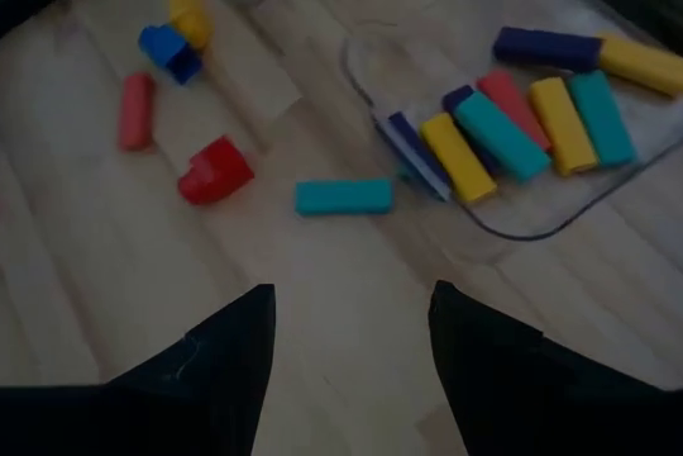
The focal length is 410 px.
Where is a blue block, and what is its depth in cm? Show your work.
Location: (562, 51)
Endpoints: (545, 64), (549, 32)
Size in pixels = √((549 - 545)² + (64 - 32)²) = 32 px
Real size ≈ 2.5 cm
Depth = focal length · real size / size in pixels = 410 · 2.5 / 32 = 32.0 cm
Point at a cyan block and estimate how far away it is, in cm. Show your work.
Location: (324, 196)
Endpoints: (296, 199), (392, 195)
Size in pixels = √((392 - 296)² + (199 - 195)²) = 96 px
Real size ≈ 7.5 cm
Depth = focal length · real size / size in pixels = 410 · 7.5 / 96 = 32.0 cm
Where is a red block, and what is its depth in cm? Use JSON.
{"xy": [138, 86], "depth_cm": 39.0}
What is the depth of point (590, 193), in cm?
30.3
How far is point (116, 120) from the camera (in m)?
0.402
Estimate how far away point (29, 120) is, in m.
0.424
